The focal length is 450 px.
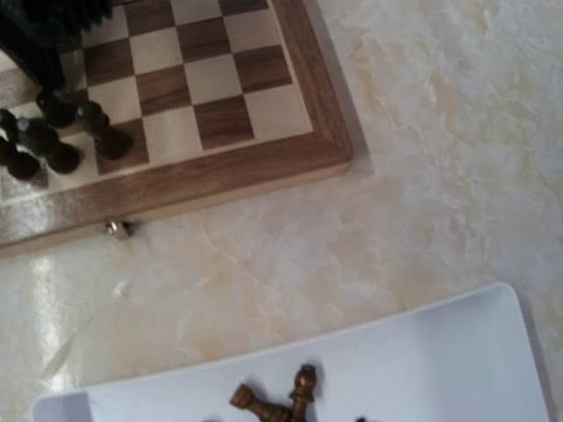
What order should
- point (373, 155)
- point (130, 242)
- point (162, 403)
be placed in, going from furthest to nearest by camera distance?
point (373, 155) → point (130, 242) → point (162, 403)

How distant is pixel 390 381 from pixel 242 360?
0.09 metres

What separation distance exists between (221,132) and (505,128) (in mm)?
197

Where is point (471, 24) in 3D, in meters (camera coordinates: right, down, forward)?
(0.150, -0.145, 0.316)

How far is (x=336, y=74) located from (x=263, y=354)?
0.614 ft

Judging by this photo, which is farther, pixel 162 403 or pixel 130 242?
pixel 130 242

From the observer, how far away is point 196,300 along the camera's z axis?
10.01 inches

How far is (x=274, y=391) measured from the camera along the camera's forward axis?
242 millimetres

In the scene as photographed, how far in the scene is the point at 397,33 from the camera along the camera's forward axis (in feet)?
1.01

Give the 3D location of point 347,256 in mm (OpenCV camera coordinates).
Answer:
(42, 27, 265)

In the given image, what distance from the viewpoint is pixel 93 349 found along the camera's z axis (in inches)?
9.59

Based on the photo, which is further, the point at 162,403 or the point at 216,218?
the point at 216,218

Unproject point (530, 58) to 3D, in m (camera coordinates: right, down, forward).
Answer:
(0.196, -0.119, 0.311)

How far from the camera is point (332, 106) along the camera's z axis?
0.859ft

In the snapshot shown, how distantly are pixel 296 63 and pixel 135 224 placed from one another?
0.453 feet

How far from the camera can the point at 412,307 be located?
0.26m

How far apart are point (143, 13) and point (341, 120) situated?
0.15 metres

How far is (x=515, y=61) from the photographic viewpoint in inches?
12.18

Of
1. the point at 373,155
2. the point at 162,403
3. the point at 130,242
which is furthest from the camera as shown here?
the point at 373,155

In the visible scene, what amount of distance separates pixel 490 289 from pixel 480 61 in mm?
175

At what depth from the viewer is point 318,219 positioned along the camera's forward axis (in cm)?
27.0

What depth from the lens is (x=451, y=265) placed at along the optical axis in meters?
0.27
